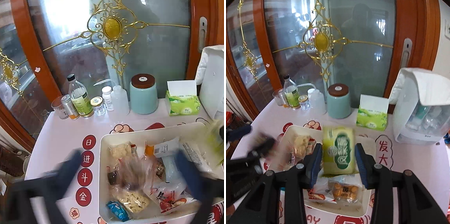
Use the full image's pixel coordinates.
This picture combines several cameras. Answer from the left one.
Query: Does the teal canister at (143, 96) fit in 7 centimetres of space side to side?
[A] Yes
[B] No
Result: [B]
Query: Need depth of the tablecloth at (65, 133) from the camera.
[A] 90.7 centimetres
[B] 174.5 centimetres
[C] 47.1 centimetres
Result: [C]
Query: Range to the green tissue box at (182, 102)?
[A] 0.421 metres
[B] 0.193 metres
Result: [A]
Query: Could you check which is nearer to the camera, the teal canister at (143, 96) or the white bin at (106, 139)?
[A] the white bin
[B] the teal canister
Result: [A]
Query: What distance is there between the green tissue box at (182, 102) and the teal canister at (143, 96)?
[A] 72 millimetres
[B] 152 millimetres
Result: [B]
